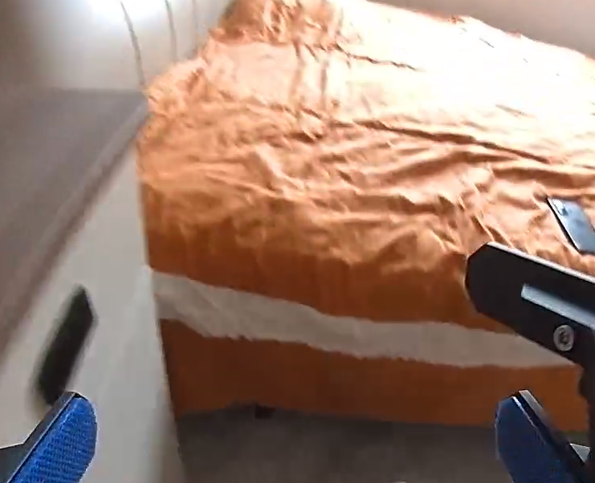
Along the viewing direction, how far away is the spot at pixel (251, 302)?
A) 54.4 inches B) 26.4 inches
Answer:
B
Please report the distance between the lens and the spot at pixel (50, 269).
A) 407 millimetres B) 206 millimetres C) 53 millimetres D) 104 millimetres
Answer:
B
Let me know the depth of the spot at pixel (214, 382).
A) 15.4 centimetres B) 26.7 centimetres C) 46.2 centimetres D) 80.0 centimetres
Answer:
D
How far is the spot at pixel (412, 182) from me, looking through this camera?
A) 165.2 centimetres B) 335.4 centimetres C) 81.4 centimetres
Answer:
C
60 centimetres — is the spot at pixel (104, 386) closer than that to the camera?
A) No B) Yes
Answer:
B
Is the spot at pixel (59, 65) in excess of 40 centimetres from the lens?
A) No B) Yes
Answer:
B
